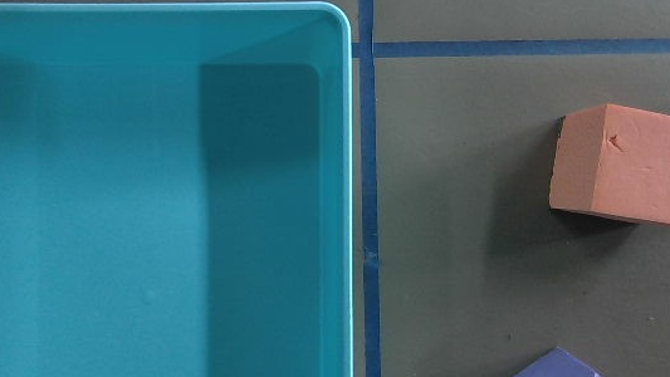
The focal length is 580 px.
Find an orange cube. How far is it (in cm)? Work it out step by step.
Location: (627, 162)
Opposite edges: (623, 220), (641, 111)
Size in pixels = sqrt((641 - 623)^2 + (220 - 111)^2) = 110 px
Real size ≈ 6.1 cm
Distance from the camera = focal length * real size / size in pixels = 580 * 6.1 / 110 = 32.2 cm
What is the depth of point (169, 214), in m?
0.371
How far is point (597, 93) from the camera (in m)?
0.382
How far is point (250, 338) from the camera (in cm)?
37.1
